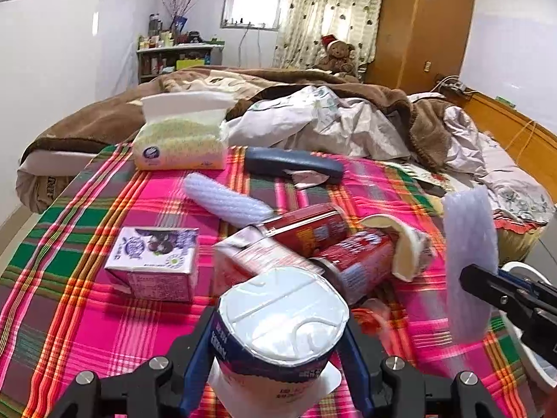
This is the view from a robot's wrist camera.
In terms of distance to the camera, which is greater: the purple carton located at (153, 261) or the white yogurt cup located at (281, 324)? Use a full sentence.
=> Of the purple carton located at (153, 261) and the white yogurt cup located at (281, 324), the one sitting further away is the purple carton.
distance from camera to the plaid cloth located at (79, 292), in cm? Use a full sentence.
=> In this image, the depth of the plaid cloth located at (79, 292) is roughly 18.6 cm.
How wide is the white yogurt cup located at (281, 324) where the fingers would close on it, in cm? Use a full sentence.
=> The width of the white yogurt cup located at (281, 324) is 4.5 cm.
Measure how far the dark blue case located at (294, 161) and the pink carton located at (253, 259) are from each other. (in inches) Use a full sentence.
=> The Euclidean distance from the dark blue case located at (294, 161) to the pink carton located at (253, 259) measures 8.9 in.
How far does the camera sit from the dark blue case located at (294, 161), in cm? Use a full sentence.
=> The dark blue case located at (294, 161) lies at roughly 35.8 cm from the camera.
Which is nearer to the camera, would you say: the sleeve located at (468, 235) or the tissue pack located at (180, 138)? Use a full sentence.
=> In the comparison between the sleeve located at (468, 235) and the tissue pack located at (180, 138), the closer to the camera is the sleeve.
